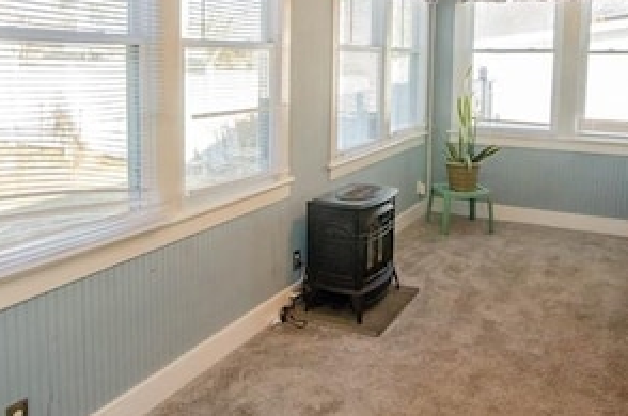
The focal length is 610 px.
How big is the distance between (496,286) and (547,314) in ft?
1.43

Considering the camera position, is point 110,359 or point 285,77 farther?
point 285,77

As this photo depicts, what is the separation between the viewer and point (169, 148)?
8.18 ft

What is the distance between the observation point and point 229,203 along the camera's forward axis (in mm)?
2917

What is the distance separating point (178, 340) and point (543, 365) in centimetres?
174

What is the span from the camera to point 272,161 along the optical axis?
326 centimetres

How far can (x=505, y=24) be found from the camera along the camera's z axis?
521cm

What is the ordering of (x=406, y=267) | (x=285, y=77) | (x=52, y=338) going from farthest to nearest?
(x=406, y=267) → (x=285, y=77) → (x=52, y=338)

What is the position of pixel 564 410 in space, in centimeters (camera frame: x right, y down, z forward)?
(105, 83, 272)

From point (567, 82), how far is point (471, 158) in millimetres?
1031

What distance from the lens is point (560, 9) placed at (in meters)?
4.94

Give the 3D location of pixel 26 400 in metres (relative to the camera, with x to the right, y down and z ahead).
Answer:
(-0.96, 0.62, 2.11)

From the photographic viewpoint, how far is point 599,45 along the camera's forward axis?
4911 mm

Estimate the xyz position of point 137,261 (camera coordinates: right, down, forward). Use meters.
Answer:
(-0.71, 0.20, 2.47)

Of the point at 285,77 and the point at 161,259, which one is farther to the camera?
the point at 285,77

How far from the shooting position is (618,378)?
2.97 meters

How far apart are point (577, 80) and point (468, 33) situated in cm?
100

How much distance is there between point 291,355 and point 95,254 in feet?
4.03

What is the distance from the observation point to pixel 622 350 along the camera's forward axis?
3.23 m

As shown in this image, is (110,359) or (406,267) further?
(406,267)

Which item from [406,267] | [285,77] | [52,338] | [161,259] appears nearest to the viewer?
[52,338]

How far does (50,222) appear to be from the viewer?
6.84 ft

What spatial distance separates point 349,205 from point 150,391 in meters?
1.39
